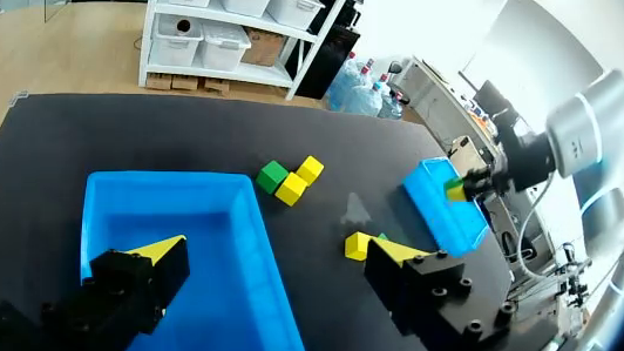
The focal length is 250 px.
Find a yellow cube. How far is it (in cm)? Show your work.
Pixel: (292, 187)
Edge pixels: (283, 201), (300, 177)
Size in pixels = √((300 - 283)² + (201 - 177)²) = 29 px
True size ≈ 4.1 cm
Depth = focal length · true size / size in pixels = 250 · 4.1 / 29 = 35.3 cm
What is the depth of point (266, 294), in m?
0.209
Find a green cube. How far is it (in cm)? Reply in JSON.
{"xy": [273, 174], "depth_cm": 33.9}
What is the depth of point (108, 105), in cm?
32.7
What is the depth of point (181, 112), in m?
0.382
